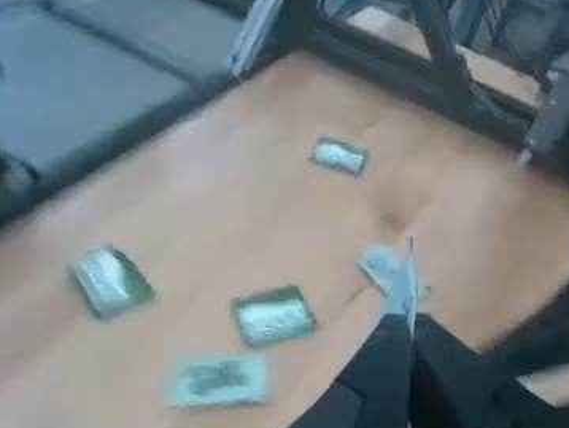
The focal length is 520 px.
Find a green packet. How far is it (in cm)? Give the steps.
Location: (112, 284)
Endpoints: (84, 297), (136, 266)
Size in pixels = √((136 - 84)² + (297 - 266)²) = 61 px
True size ≈ 3.8 cm
Distance from the camera = focal length · true size / size in pixels = 520 · 3.8 / 61 = 32.4 cm
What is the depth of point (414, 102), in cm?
58.9
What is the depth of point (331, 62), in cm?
60.9
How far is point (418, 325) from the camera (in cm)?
10.0
